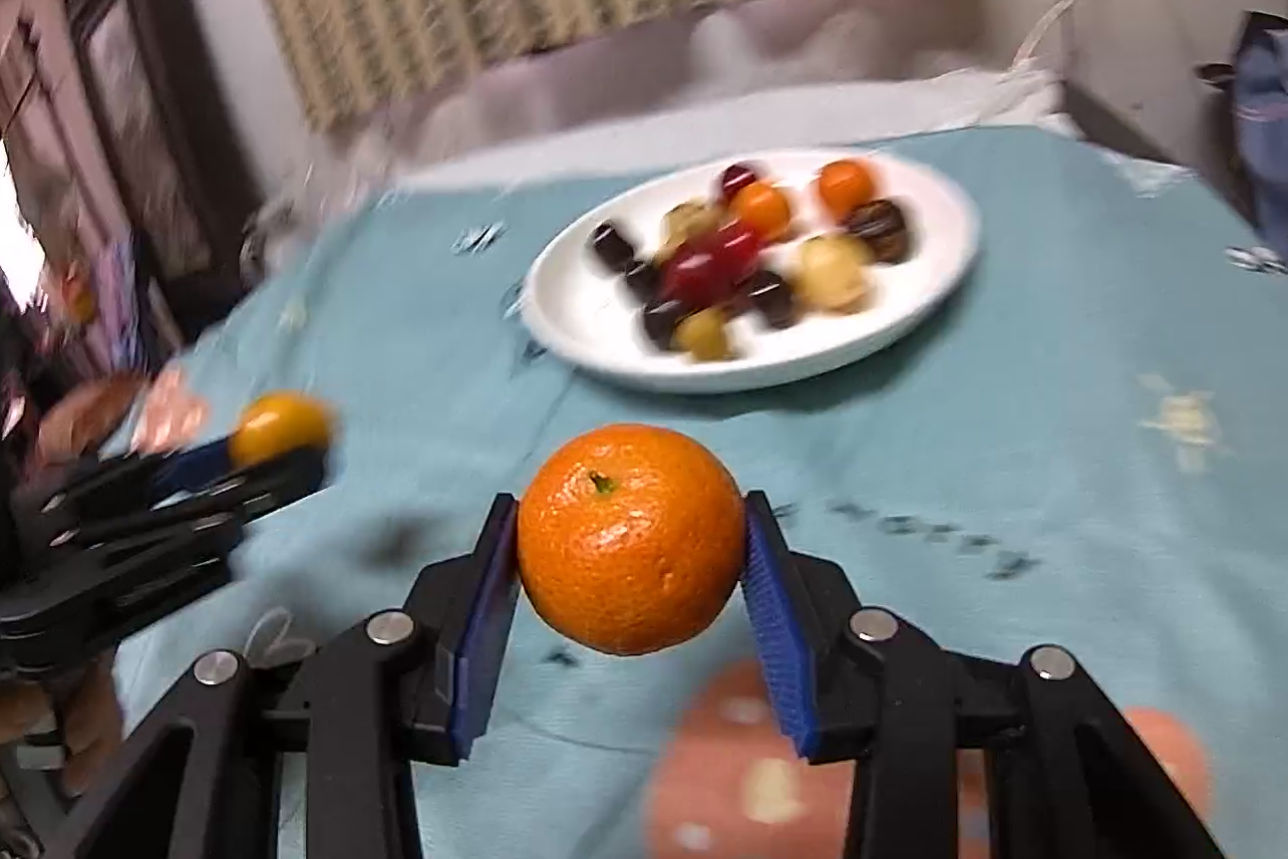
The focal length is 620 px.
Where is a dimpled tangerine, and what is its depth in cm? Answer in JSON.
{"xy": [631, 539], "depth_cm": 9.8}
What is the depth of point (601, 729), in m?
0.17
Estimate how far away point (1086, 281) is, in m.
0.23
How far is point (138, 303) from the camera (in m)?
1.54
